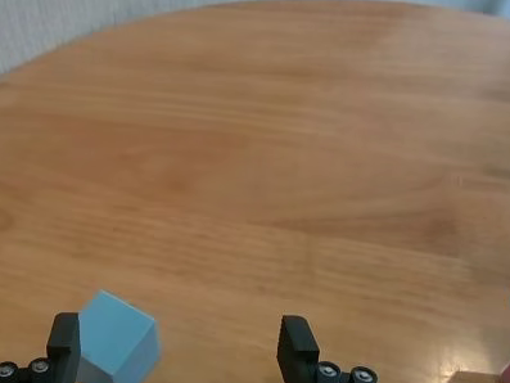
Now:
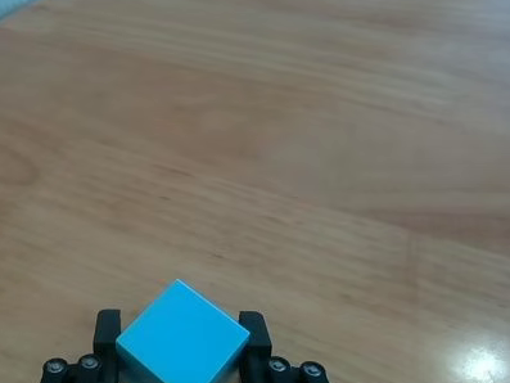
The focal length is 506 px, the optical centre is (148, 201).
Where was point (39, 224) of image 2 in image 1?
[16, 259]
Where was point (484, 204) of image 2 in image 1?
[364, 208]
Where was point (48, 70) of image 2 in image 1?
[13, 136]
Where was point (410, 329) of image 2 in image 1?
[310, 306]
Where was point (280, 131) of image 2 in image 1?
[206, 168]
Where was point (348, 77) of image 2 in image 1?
[258, 120]
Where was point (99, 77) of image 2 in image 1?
[56, 138]
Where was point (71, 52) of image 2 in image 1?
[31, 119]
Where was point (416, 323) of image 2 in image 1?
[314, 301]
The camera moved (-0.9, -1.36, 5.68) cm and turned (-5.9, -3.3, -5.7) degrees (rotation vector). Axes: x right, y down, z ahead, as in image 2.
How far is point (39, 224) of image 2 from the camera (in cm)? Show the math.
Match in image 1: (16, 259)
Lens distortion: small
With the camera's turn undone = (16, 259) rotated by (5.9, 3.3, 5.7) degrees = (45, 195)
Parallax in y = 195 − 224 = -29 px
Pixels from centre = 195 − 201 = -6 px
Depth = (focal length × move down − pixels from centre × move ahead) / parallax = (506 × (-1.36) − (-6) × 5.68) / (-29) = (-688.16 − (-34.08)) / (-29) = -654.08 / (-29) = 22.6 cm
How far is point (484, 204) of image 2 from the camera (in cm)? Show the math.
Match in image 1: (364, 208)
Lens distortion: small
With the camera's turn undone = (364, 208) rotated by (5.9, 3.3, 5.7) degrees = (401, 179)
Parallax in x = 401 − 484 = -83 px
Pixels from centre = 401 − 148 = 253 px
Depth = (focal length × move right − pixels from centre × move ahead) / parallax = (506 × (-0.9) − 253 × 5.68) / (-83) = (-455.4 − 1437.04) / (-83) = -1892.44 / (-83) = 22.8 cm
